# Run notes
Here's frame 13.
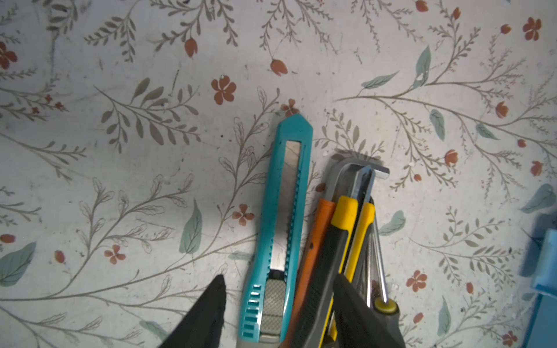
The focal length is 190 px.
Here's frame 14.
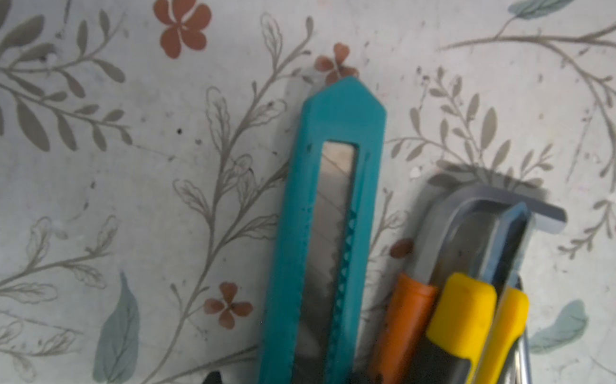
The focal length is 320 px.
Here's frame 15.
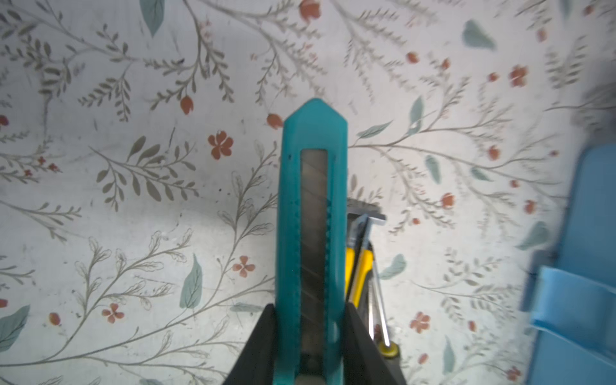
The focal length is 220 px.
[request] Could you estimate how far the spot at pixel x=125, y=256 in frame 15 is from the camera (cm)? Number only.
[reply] 14.1
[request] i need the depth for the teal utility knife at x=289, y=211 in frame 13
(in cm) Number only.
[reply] 13.9
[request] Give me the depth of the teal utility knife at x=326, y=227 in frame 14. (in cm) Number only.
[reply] 9.7
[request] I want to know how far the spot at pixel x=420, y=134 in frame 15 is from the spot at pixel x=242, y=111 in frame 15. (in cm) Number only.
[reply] 13.1
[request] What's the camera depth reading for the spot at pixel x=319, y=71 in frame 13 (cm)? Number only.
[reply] 13.5
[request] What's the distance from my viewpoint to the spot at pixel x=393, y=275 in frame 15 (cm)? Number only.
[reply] 16.8
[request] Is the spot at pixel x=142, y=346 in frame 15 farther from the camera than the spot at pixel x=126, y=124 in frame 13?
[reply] Yes.
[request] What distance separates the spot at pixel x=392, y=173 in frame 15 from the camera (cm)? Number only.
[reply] 16.3
